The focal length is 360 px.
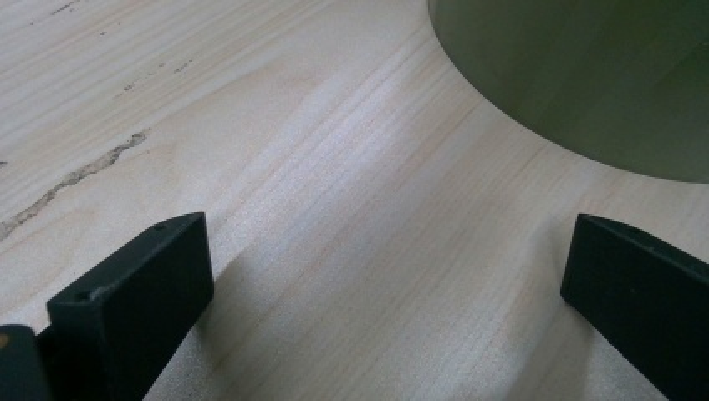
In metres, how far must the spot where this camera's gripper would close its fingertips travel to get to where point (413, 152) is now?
0.025

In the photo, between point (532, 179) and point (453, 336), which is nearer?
point (453, 336)

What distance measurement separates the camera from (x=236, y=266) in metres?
0.100

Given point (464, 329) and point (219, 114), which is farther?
point (219, 114)

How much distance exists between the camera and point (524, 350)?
0.091m

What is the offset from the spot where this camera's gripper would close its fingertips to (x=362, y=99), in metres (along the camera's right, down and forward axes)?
(-0.007, -0.043, 0.013)

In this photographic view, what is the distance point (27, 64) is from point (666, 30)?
0.198m

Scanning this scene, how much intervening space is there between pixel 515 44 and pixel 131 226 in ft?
0.408

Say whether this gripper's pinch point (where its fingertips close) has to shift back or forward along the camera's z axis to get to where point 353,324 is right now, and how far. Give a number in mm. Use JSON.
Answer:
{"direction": "back", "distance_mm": 20}

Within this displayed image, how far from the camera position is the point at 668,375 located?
6.4 centimetres

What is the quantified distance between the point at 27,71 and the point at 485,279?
174 millimetres

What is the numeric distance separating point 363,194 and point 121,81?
99 mm

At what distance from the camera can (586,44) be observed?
3.58 inches

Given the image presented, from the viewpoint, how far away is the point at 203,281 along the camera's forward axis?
0.080 metres

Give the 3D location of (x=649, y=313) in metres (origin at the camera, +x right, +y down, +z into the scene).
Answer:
(0.055, 0.021, 0.067)

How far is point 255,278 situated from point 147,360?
0.038 metres

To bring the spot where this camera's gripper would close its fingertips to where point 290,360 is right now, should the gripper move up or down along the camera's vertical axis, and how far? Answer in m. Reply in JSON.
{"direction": "down", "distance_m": 0.032}

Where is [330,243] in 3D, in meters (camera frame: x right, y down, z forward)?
(-0.007, 0.012, 0.103)

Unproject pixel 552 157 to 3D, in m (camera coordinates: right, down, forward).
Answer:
(0.064, -0.014, 0.117)

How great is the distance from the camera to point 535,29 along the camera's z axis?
0.098 metres

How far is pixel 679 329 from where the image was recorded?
6.2 cm

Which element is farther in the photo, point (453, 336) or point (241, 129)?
point (241, 129)

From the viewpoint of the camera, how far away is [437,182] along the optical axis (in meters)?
0.112

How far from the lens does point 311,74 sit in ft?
0.433

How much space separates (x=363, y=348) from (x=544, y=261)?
2.20 inches
